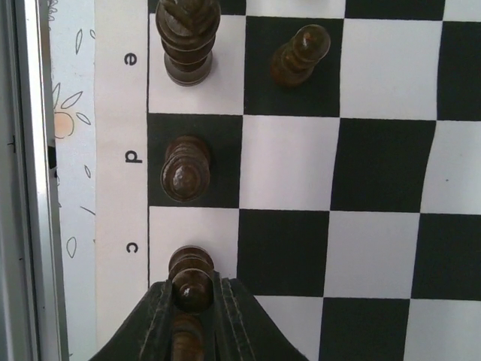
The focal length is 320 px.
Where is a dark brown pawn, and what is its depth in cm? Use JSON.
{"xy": [303, 52], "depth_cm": 9.9}
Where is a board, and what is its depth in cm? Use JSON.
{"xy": [349, 214], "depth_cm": 13.1}
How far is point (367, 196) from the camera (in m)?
0.129
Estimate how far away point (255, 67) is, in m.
0.123
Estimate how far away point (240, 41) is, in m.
0.122
